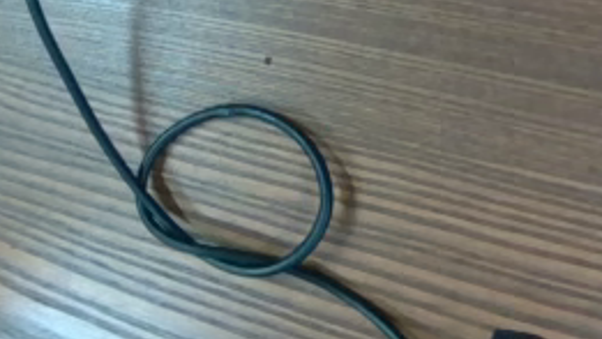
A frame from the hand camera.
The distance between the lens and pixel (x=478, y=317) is 330 mm.
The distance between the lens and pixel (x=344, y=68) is 333 mm.
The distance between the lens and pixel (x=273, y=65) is 341 mm.
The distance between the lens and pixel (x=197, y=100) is 351 mm.
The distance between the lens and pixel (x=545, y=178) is 319 mm.
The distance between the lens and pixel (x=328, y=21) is 333 mm.
